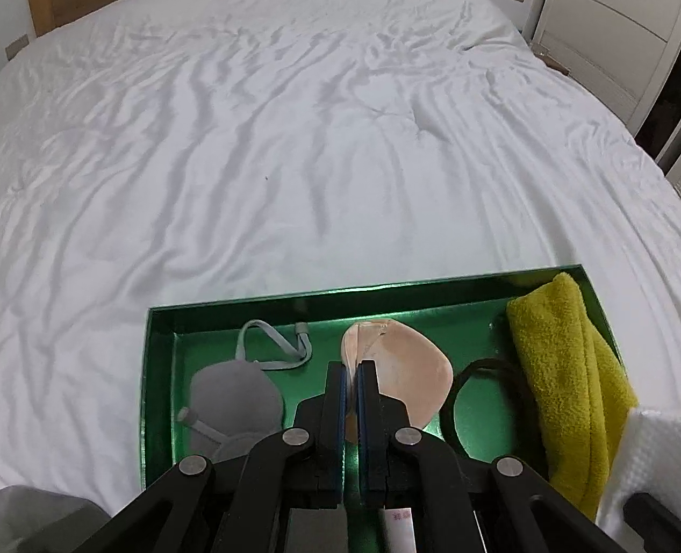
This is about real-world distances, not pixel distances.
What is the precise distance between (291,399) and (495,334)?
0.137 metres

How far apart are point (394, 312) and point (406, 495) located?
0.147m

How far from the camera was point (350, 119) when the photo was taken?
1.075 feet

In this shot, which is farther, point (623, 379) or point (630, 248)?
point (630, 248)

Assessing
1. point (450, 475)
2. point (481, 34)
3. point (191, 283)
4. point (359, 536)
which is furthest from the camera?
point (481, 34)

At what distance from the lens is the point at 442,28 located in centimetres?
59.5

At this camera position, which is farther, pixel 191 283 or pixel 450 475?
pixel 191 283

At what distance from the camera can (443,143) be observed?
316mm

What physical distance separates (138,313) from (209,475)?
161mm

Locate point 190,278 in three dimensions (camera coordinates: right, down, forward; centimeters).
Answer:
(-9.8, 0.1, 20.3)

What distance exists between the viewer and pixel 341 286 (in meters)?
0.210

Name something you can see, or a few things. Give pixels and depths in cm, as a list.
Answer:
- green tray (160,350): 17.0 cm
- white bed (238,141): 29.3 cm

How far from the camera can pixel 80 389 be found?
6.11 inches

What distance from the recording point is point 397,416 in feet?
0.291

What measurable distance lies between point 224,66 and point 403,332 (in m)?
0.479

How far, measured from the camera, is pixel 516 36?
638mm

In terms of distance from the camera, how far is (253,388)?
0.504ft

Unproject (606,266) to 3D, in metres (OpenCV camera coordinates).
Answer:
(0.253, -0.012, 0.245)
